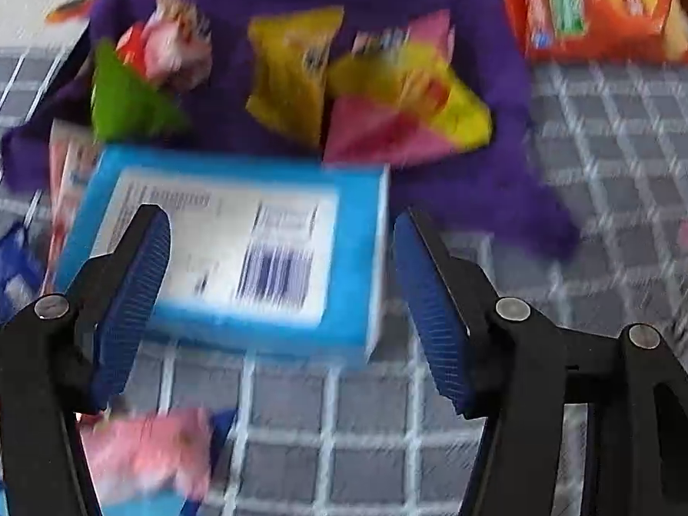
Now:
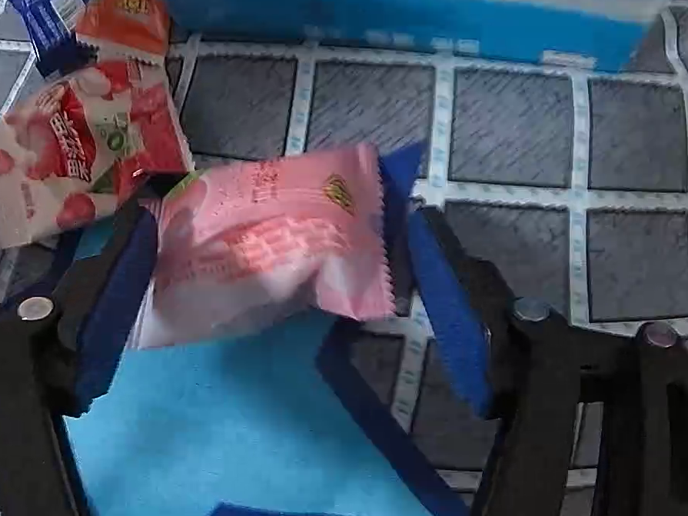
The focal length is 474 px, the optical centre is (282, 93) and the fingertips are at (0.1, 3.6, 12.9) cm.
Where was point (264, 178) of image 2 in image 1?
[146, 428]
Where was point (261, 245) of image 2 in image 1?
[145, 462]
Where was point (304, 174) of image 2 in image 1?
[167, 427]
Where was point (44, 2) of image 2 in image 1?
[1, 286]
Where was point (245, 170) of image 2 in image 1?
[136, 423]
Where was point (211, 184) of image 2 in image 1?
[118, 429]
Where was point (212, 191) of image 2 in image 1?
[119, 434]
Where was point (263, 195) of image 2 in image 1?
[145, 437]
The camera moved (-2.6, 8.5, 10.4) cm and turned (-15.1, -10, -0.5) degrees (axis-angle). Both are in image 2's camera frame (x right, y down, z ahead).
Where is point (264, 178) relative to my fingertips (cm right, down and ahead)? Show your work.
Match in image 1: (146, 428)
Lens distortion: too large to triangulate
Depth by eye ≈ 11.6 cm
Right of the camera = (x - centre x) × depth / focal length = (264 - 282) × 11.6 / 474 = -0.4 cm
Down from the camera = (y - centre y) × depth / focal length = (178 - 93) × 11.6 / 474 = 2.1 cm
Offset = (right, down, depth) - fingertips = (-0.4, 2.1, 11.6) - (0.1, 3.6, 12.9) = (-0.5, -1.5, -1.3) cm
If I closed now, would that point be between the fingertips? no
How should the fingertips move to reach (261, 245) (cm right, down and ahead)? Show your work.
Match in image 1: (145, 462)
Lens distortion: too large to triangulate
Depth by eye ≈ 10.5 cm
Right of the camera = (x - centre x) × depth / focal length = (261 - 282) × 10.5 / 474 = -0.5 cm
Down from the camera = (y - centre y) × depth / focal length = (245 - 93) × 10.5 / 474 = 3.4 cm
Offset = (right, down, depth) - fingertips = (-0.5, 3.4, 10.5) - (0.1, 3.6, 12.9) = (-0.6, -0.2, -2.4) cm
If I closed now, would that point be between the fingertips? yes
